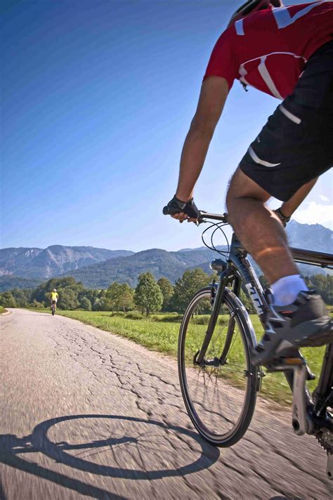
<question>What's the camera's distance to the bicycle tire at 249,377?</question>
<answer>The depth is 1.54 m.</answer>
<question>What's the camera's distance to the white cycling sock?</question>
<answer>The depth is 1.10 m.</answer>
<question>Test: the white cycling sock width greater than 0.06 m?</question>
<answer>yes</answer>
